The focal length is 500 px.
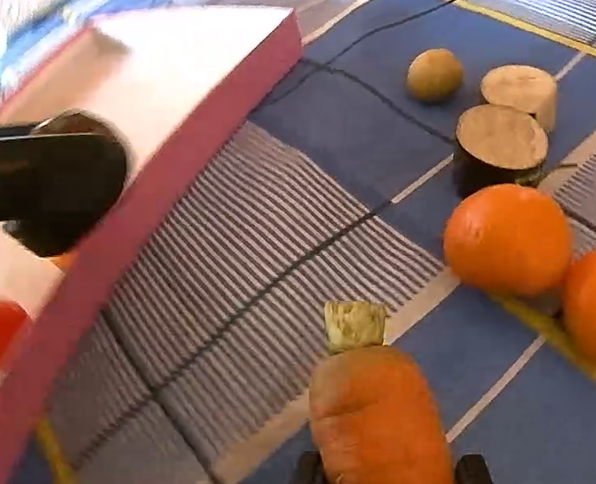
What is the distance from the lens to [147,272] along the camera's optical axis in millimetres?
198

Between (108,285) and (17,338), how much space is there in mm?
44

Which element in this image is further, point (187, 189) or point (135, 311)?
point (187, 189)

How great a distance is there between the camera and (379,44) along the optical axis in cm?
26.3

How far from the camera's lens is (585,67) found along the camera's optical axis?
22.1cm

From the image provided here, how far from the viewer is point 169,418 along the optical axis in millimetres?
156

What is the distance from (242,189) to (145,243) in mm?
47

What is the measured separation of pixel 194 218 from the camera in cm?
21.1

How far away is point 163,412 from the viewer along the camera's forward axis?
15.8 cm

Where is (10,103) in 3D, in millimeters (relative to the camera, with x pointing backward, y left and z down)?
(-298, 205, -106)

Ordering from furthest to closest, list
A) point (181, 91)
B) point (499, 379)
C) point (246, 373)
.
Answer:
point (181, 91)
point (246, 373)
point (499, 379)

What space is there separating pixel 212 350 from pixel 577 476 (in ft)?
0.42

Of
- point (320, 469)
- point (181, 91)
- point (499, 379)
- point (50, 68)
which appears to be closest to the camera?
point (320, 469)

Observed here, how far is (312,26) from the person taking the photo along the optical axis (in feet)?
0.97

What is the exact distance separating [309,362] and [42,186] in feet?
0.32

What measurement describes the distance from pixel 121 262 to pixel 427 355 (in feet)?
0.42

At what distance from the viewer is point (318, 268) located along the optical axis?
18.0 cm

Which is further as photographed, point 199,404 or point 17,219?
point 199,404

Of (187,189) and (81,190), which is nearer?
(81,190)

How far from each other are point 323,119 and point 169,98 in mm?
101

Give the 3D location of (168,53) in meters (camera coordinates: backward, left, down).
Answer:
(-0.316, 0.092, -0.131)

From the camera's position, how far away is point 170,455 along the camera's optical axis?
14.7 centimetres

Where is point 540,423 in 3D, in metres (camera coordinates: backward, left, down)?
(-0.127, -0.072, 0.053)
